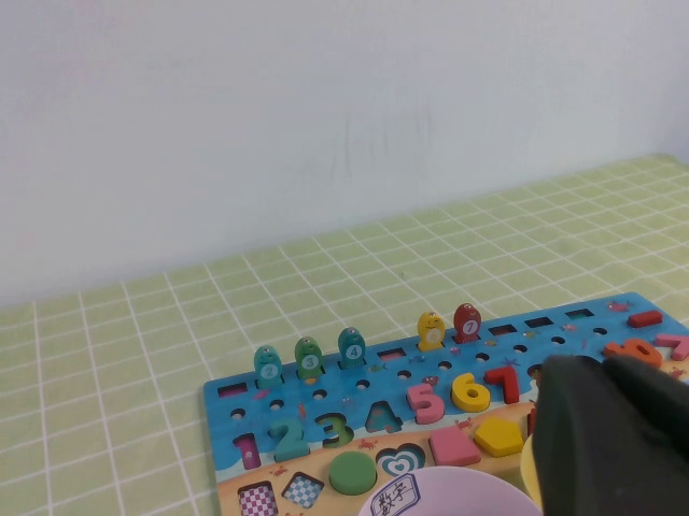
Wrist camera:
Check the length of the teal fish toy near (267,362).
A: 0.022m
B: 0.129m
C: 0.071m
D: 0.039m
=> D
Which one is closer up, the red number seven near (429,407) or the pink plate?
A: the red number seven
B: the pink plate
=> B
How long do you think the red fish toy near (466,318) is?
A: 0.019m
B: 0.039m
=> B
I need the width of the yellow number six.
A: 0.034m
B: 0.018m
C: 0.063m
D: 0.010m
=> A
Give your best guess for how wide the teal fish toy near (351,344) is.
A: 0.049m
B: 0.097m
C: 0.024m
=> C
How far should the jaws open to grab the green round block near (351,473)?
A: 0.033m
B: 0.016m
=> A
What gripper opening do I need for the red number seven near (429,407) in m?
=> 0.025m
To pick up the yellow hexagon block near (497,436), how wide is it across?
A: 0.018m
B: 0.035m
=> B
